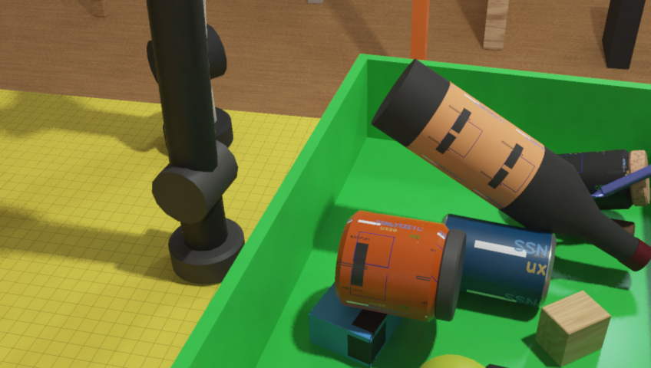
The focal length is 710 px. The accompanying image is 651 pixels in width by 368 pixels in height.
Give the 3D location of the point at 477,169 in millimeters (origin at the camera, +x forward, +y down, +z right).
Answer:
(668, -13, 142)

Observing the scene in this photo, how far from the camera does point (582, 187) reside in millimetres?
684

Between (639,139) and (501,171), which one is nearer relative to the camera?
(501,171)

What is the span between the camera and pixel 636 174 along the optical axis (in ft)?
2.363

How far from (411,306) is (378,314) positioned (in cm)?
5.8

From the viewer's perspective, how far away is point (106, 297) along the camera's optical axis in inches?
29.31

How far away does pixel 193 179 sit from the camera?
0.678 meters

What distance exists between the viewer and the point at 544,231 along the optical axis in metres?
0.701

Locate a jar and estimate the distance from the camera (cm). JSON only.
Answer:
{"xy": [400, 266], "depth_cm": 59.9}

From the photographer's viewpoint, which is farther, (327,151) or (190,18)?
(327,151)

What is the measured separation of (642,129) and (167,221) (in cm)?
57.4

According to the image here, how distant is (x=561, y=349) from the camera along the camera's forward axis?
63.9cm

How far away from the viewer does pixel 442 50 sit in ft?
8.989

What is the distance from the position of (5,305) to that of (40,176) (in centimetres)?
23.6

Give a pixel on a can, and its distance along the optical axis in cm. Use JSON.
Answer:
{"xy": [505, 260], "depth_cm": 67.3}

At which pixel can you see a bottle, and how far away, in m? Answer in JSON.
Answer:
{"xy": [498, 162], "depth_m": 0.663}

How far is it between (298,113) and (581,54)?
3.655 feet

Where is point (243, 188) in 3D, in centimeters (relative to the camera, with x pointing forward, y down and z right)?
(89.3, 0.6, -10.2)

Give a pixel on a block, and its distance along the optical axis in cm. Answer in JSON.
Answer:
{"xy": [572, 328], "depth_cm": 62.7}

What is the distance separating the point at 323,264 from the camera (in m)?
0.770

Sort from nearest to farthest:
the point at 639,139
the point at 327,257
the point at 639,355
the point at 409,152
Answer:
1. the point at 639,355
2. the point at 327,257
3. the point at 639,139
4. the point at 409,152
